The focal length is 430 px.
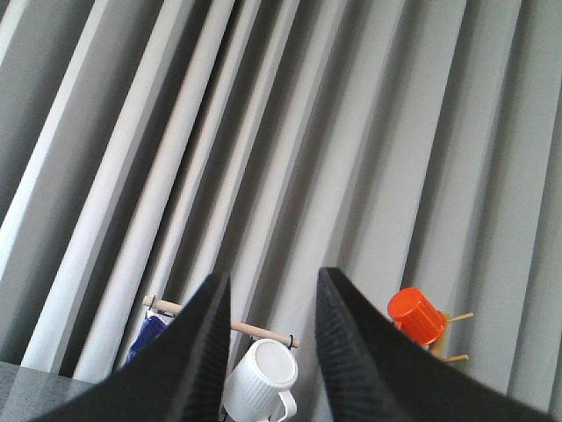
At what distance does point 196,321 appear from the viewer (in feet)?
0.29

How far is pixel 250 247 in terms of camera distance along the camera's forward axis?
80.9 centimetres

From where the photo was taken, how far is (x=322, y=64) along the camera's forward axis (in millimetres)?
858

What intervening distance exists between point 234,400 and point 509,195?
2.469 ft

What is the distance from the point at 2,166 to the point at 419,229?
31.68 inches

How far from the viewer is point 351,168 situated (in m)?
0.85

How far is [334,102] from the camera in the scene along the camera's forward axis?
88.8 cm

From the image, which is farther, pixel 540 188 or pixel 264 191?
pixel 540 188

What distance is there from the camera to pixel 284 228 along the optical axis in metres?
0.85

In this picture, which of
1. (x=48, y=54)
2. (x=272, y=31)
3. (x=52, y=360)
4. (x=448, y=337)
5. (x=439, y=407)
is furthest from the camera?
(x=448, y=337)

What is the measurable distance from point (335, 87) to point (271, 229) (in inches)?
12.82

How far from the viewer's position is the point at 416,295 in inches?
28.22

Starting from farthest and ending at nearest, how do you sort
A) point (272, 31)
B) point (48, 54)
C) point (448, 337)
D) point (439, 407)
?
point (448, 337), point (272, 31), point (48, 54), point (439, 407)

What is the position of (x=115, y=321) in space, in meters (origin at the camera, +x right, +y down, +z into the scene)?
(-0.278, 0.217, 0.726)

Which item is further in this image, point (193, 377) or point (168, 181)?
point (168, 181)

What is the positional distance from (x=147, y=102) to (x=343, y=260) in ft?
1.61

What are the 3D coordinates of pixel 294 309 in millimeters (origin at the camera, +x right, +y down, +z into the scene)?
(25, 223, 823)

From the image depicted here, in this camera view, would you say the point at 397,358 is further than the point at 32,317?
No

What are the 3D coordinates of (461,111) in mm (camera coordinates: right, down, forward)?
(399, -178, 960)

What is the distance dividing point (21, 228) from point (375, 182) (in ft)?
2.15

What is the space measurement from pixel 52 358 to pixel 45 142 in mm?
351

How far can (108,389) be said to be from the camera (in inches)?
2.61

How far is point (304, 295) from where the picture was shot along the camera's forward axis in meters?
0.82
